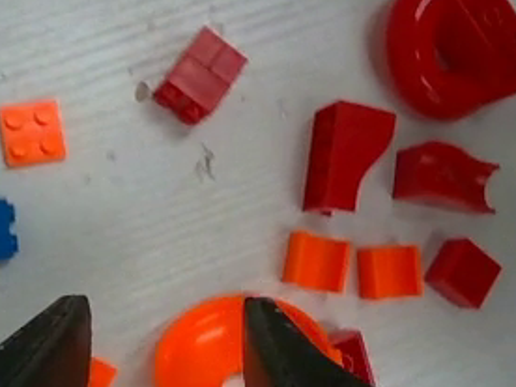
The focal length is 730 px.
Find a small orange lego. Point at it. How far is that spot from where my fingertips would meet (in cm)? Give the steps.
Where the fingertips would meet: pixel (175, 313), depth ≈ 14.9 cm
Small orange lego: pixel (32, 128), depth ≈ 19.7 cm
Ahead = object depth - fingertip depth = 19.7 - 14.9 = 4.8 cm
Right of the fingertips ≈ -4.0 cm
Down from the fingertips ≈ -4.4 cm
Distance = sqrt(ahead^2 + right^2 + down^2) = sqrt(4.8^2 + (-4.0)^2 + (-4.4)^2) = 7.6 cm
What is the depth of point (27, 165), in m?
0.197
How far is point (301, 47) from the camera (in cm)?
22.3
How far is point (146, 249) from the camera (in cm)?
20.6
